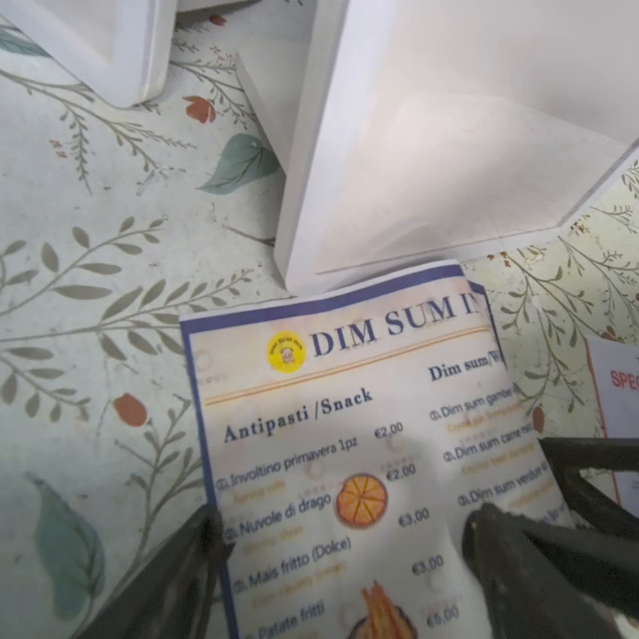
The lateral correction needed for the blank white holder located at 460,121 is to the right.
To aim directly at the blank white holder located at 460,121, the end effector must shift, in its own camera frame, up.
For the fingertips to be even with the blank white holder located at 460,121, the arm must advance 4.5cm.
